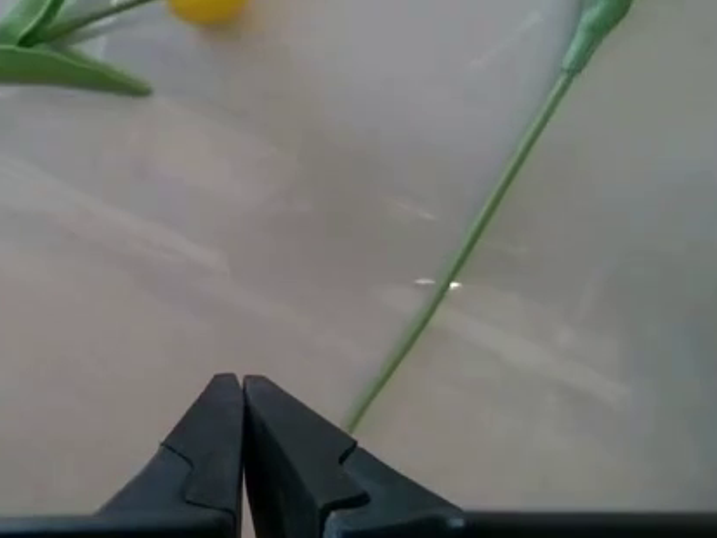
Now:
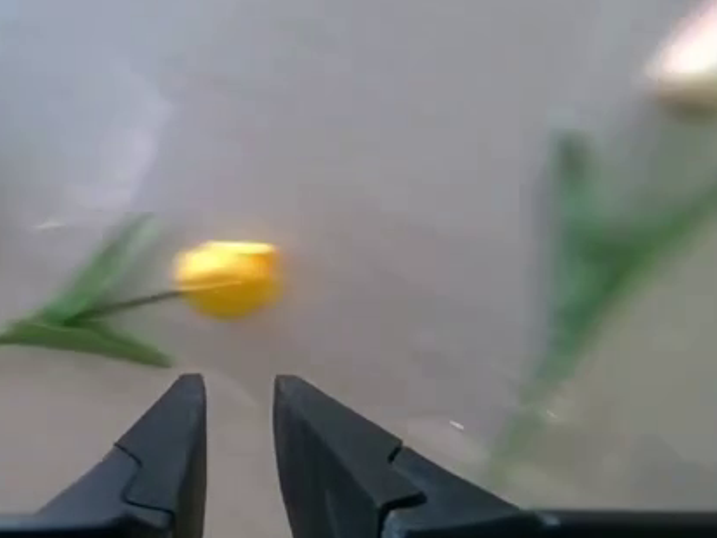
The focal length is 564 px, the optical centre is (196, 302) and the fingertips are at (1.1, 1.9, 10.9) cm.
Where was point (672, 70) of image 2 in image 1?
out of view
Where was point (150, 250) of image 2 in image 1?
out of view
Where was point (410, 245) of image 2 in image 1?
out of view
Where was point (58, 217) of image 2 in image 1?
out of view
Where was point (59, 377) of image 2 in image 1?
[22, 114]
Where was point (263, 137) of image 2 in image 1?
out of view
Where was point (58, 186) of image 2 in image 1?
out of view
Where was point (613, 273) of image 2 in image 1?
out of view
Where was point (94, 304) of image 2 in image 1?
[55, 16]
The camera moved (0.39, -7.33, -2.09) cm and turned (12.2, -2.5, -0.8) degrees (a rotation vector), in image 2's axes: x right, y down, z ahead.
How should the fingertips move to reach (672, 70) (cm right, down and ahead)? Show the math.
Match in image 1: out of view, so can't triangulate
Depth by eye ≈ 22.5 cm
Right of the camera ≈ 19.2 cm
Down from the camera ≈ -9.4 cm
Offset = (right, down, depth) − fingertips = (19.2, -9.4, 22.5) − (1.1, 1.9, 10.9) = (18.1, -11.3, 11.6) cm
If I closed now, would that point be between the fingertips? no
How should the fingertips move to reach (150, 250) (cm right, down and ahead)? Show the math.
Match in image 1: out of view, so can't triangulate
Depth by eye ≈ 29.1 cm
Right of the camera = (x − centre x) × depth ÷ focal length = (150 − 196) × 29.1 ÷ 564 = -2.4 cm
Down from the camera = (y − centre y) × depth ÷ focal length = (250 − 302) × 29.1 ÷ 564 = -2.7 cm
Offset = (right, down, depth) − fingertips = (-2.4, -2.7, 29.1) − (1.1, 1.9, 10.9) = (-3.5, -4.6, 18.2) cm
If I closed now, would that point be between the fingertips? no
